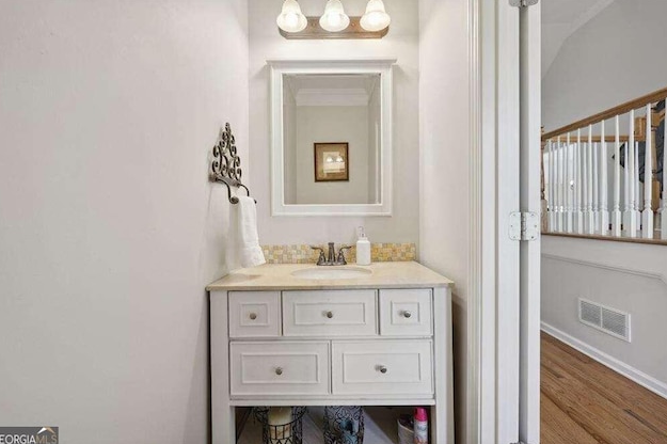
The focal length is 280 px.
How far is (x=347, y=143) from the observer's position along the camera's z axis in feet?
5.57

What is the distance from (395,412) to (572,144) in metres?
2.47

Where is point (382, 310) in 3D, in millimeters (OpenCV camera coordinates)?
(191, 343, 1094)

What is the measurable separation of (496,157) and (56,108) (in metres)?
1.17

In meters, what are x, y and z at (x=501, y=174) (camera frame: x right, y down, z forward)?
(0.57, -0.16, 0.96)

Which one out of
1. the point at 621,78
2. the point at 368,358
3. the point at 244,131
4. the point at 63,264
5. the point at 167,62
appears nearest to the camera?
the point at 63,264

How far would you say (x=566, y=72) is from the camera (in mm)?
3177

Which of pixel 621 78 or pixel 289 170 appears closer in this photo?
pixel 289 170

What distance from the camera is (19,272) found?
0.47 metres

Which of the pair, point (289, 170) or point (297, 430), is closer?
point (297, 430)

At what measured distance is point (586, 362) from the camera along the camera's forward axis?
1.94m

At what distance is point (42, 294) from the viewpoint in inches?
19.8

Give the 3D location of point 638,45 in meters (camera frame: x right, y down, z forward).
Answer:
(3.01, -1.74, 2.78)

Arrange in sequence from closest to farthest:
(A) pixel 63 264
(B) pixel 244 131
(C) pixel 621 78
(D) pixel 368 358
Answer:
1. (A) pixel 63 264
2. (D) pixel 368 358
3. (B) pixel 244 131
4. (C) pixel 621 78

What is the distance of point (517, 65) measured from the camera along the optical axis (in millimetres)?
949

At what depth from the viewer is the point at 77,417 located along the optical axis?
0.57 m

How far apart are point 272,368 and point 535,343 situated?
95 centimetres

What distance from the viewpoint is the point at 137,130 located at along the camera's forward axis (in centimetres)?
72

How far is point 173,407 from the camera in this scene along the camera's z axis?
87 centimetres

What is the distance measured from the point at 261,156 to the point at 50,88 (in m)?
1.17

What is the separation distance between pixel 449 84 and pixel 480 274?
82cm

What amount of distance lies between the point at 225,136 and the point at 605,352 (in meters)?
2.74

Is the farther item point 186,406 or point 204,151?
point 204,151
